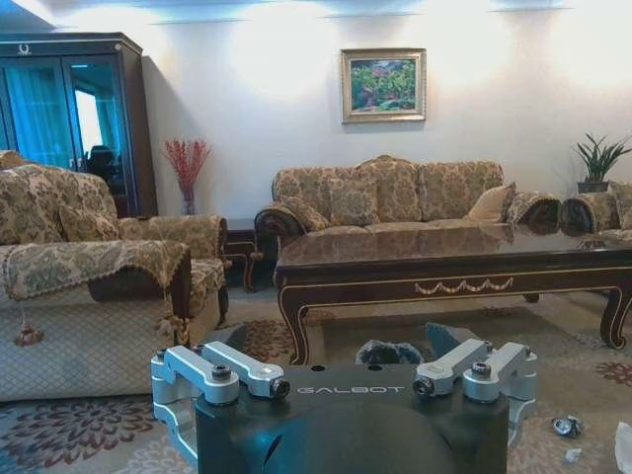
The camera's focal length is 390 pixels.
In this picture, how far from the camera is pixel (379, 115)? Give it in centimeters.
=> 364.0
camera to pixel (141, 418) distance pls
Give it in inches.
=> 58.5
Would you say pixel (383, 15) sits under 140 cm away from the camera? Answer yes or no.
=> no
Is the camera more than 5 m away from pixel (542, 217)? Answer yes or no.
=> no
